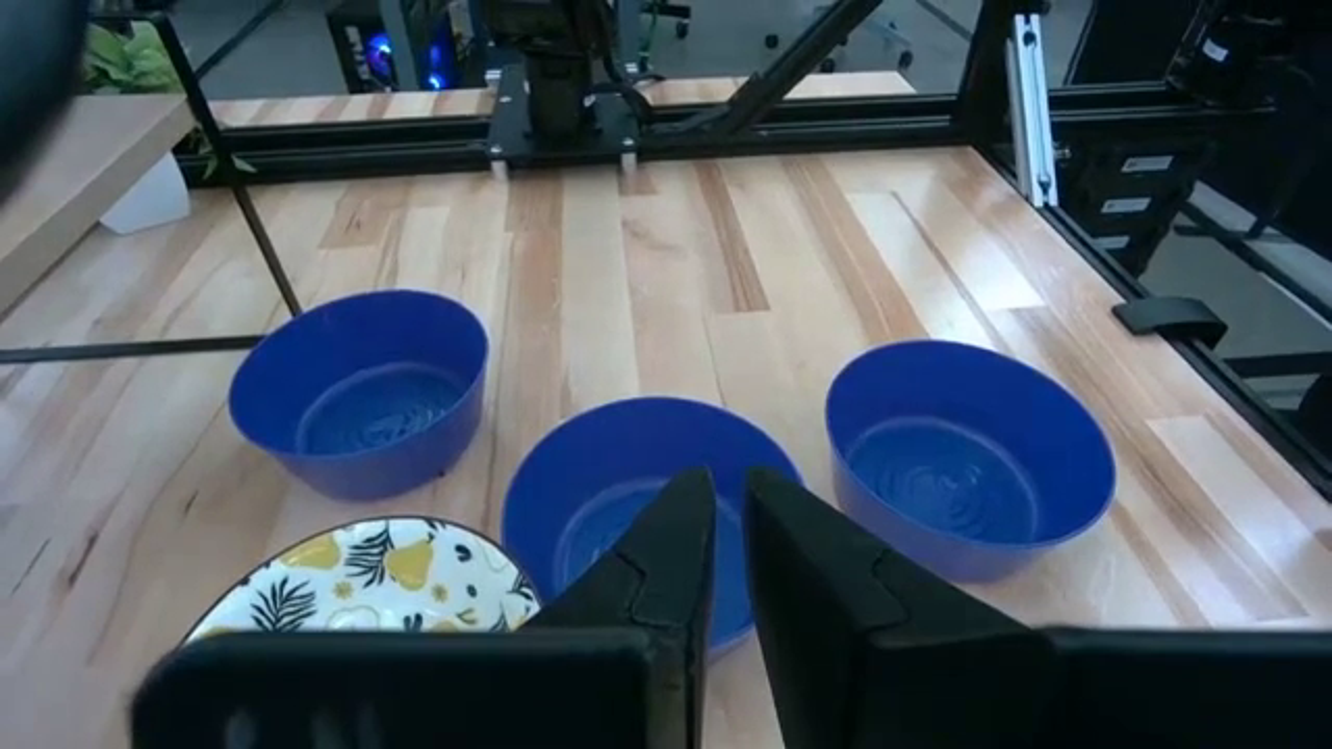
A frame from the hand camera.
[request] Tell me which of the blue bowl at pixel (359, 385) and the small green plant at pixel (127, 63) is more distant from the lens.
[reply] The small green plant
[request] How much jaw opening does the blue bowl at pixel (359, 385) require?
[reply] 4.7 inches
